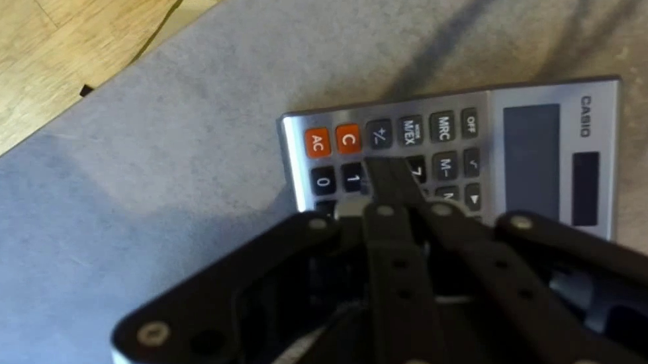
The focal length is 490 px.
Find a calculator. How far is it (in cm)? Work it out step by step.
Pixel: (508, 146)
Edges: (280, 143), (615, 158)
Span in the image = √((615 − 280)² + (158 − 143)²) = 335 px
Actual span ≈ 14.7 cm
Distance = focal length × actual span ÷ span in the image = 490 × 14.7 ÷ 335 = 21.5 cm
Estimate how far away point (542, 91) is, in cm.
20.8
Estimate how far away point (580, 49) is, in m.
0.22
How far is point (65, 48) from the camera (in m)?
0.99
